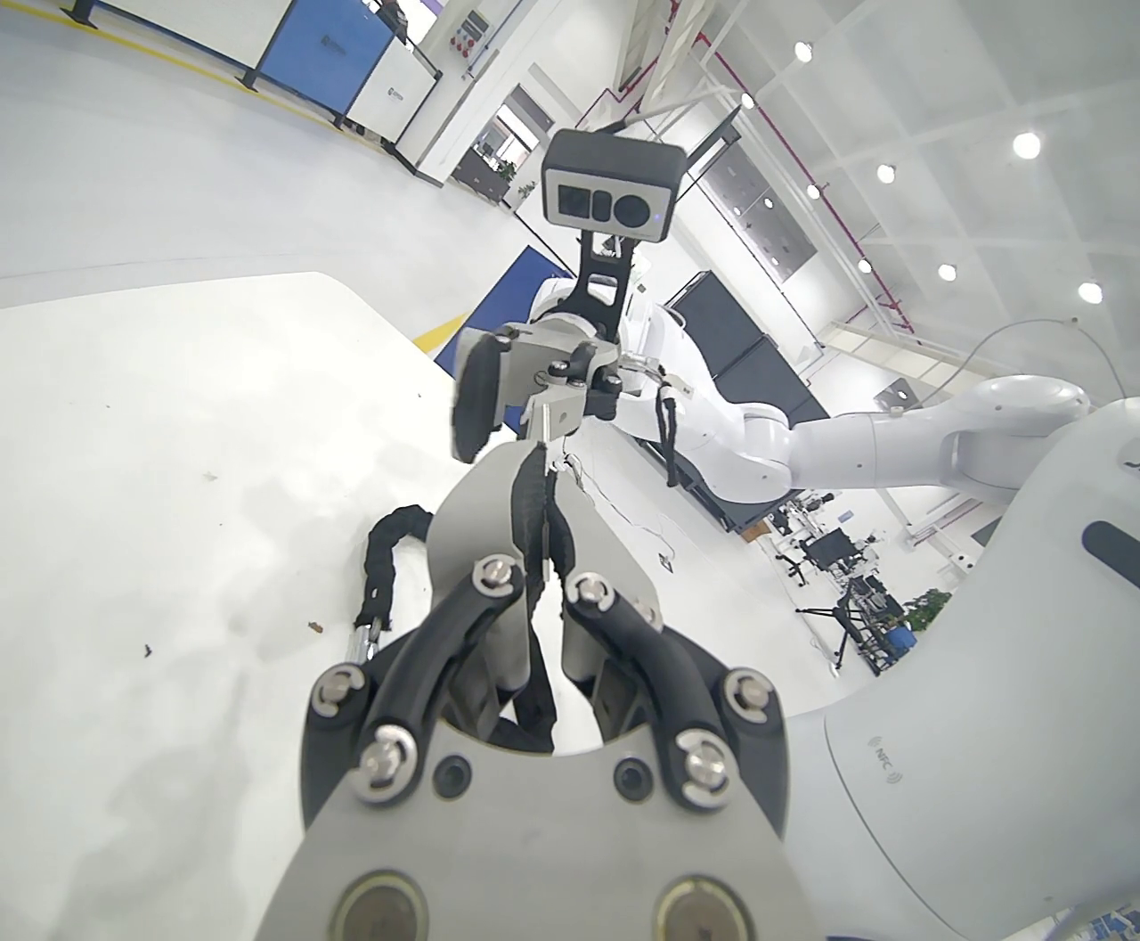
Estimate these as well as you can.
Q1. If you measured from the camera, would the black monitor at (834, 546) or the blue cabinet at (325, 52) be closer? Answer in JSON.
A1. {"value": "blue cabinet"}

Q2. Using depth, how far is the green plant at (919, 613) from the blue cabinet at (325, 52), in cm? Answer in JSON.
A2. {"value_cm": 889.8}

